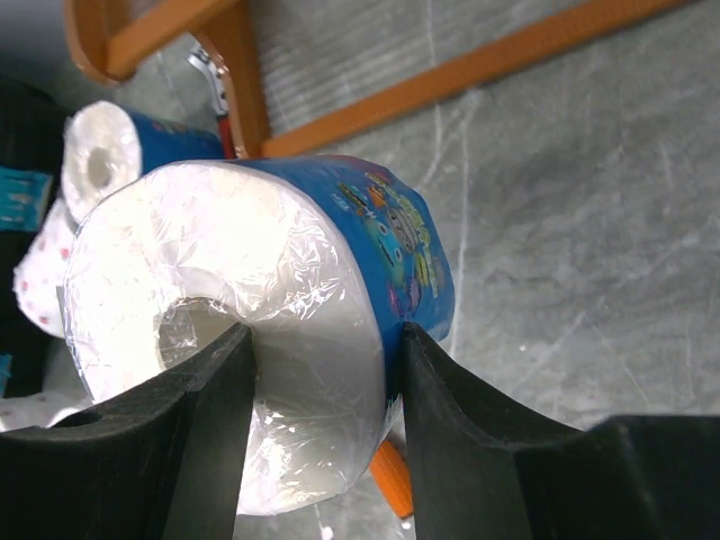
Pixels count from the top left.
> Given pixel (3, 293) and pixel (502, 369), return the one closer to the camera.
Pixel (502, 369)
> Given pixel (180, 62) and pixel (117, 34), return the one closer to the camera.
Pixel (117, 34)
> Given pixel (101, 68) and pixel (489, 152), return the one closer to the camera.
Pixel (101, 68)
